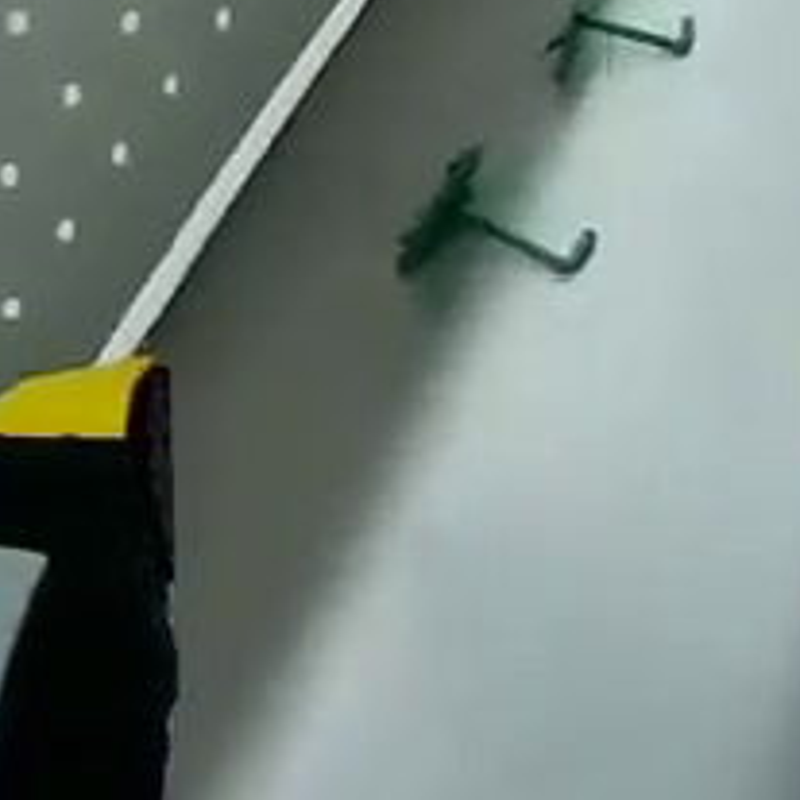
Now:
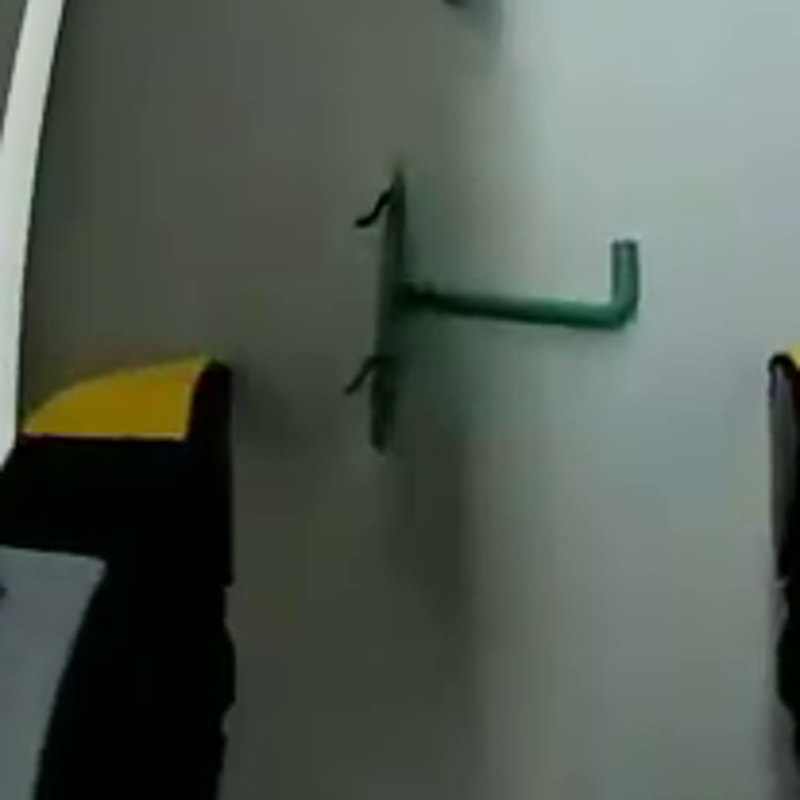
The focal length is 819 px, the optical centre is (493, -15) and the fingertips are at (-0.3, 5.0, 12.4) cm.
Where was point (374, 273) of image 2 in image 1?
[441, 188]
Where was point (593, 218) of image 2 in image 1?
[582, 215]
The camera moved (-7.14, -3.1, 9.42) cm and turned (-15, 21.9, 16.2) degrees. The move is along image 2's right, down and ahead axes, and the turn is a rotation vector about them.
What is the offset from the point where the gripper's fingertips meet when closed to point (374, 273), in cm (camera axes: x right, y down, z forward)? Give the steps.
Same point in image 1: (441, 188)
Lens distortion: small
Corrected for the turn = (441, 188) rotated by (15, -21.9, -16.2) degrees = (146, 31)
Parallax in y = 31 - 273 = -242 px
Pixels from centre = 31 - (-15) = 46 px
Depth = (focal length * move down - pixels from centre * move ahead) / parallax = (819 * (-3.1) - 46 * 9.42) / (-242) = (-2538.9 - 433.32) / (-242) = -2972.22 / (-242) = 12.3 cm
Right of the camera ~ -1.9 cm
Down from the camera ~ 4.5 cm
From the fingertips = (right, down, depth) - fingertips = (-1.9, 4.5, 12.3) - (-0.3, 5.0, 12.4) = (-1.6, -0.5, -0.1) cm
Between the fingers? yes
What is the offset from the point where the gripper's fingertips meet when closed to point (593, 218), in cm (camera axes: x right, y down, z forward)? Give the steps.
Same point in image 1: (582, 215)
Lens distortion: small
Corrected for the turn = (582, 215) rotated by (15, -21.9, -16.2) degrees = (298, 9)
Parallax in x = 298 - 593 = -295 px
Pixels from centre = 298 - 493 = -195 px
Depth = (focal length * move right - pixels from centre * move ahead) / parallax = (819 * (-7.14) - (-195) * 9.42) / (-295) = (-5847.66 - (-1836.9)) / (-295) = -4010.76 / (-295) = 13.6 cm
Right of the camera = (x - centre x) * depth / focal length = (593 - 493) * 13.6 / 819 = 1.7 cm
Down from the camera = (y - centre y) * depth / focal length = (218 - (-15)) * 13.6 / 819 = 3.9 cm
From the fingertips = (right, down, depth) - fingertips = (1.7, 3.9, 13.6) - (-0.3, 5.0, 12.4) = (2.0, -1.1, 1.2) cm
Between the fingers? maybe
